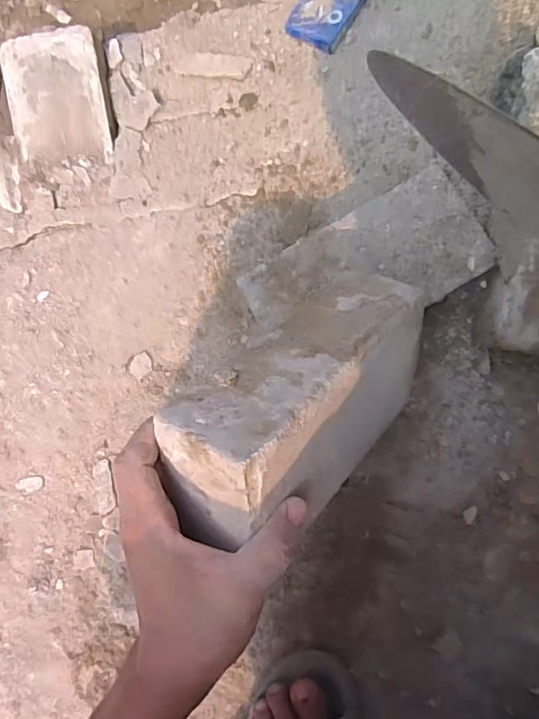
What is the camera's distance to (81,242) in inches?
20.80

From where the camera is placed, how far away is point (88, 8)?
62.1 centimetres

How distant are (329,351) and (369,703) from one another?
14.27 inches

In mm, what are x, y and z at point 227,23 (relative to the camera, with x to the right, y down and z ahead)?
(-46, -371, 534)

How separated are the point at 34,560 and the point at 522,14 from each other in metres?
0.738

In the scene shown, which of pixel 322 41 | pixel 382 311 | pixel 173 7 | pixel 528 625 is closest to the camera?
pixel 382 311

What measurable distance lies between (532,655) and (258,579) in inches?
13.85

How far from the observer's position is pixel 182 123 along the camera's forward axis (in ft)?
1.748

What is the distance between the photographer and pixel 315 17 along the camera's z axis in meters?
0.510

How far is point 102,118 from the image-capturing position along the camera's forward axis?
0.521 meters

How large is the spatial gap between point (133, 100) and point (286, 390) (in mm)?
427

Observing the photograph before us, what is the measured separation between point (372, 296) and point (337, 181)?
21.9 cm

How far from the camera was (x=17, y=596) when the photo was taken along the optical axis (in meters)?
0.489

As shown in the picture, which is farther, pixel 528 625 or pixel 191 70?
pixel 191 70

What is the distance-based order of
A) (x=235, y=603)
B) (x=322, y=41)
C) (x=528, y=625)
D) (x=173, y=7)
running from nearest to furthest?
(x=235, y=603) < (x=528, y=625) < (x=322, y=41) < (x=173, y=7)

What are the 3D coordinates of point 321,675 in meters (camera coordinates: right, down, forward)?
(0.047, 0.283, 0.452)

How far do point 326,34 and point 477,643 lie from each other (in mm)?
611

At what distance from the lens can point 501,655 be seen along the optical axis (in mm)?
456

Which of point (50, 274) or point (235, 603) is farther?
point (50, 274)

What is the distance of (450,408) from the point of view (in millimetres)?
487

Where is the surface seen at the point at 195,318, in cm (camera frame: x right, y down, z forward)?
(-7.8, -4.3, 51.1)

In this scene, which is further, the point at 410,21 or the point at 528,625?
the point at 410,21

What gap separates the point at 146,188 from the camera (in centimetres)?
52.6
